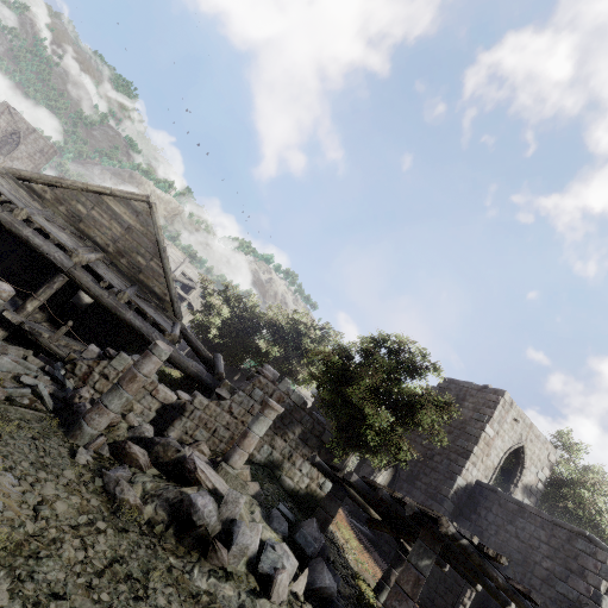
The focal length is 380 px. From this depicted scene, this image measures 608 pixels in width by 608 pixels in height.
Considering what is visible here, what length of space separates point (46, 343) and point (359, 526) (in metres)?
16.0

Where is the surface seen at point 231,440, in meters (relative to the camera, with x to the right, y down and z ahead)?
(-2.44, 4.56, 12.88)

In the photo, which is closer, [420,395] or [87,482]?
[87,482]

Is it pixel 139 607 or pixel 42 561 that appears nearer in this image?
pixel 42 561

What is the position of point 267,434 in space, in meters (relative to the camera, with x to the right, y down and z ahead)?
(-1.30, 4.55, 13.44)

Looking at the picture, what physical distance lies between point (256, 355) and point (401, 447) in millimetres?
15969

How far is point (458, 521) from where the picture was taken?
1851 centimetres

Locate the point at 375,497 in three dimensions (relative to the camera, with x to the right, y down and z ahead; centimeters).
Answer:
(196, 535, 1078)

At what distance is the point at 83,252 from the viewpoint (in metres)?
13.5

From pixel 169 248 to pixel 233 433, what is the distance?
1084 inches

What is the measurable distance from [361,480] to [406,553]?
9.19 ft

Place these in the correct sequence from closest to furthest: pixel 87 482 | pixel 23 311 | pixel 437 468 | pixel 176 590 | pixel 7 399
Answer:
pixel 176 590 → pixel 87 482 → pixel 7 399 → pixel 23 311 → pixel 437 468

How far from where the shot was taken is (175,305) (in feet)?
53.2

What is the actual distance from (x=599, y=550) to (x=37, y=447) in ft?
60.2

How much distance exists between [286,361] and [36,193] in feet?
60.0

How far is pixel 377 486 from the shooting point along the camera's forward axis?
33.1ft

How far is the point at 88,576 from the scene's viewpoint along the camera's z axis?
5485 mm

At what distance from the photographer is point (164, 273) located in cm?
1607

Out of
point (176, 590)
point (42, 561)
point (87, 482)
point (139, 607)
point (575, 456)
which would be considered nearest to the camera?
point (42, 561)

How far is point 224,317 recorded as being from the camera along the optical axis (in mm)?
28019

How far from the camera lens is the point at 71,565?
547cm

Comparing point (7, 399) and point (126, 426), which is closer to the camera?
point (7, 399)

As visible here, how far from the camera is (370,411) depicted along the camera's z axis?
1284 cm
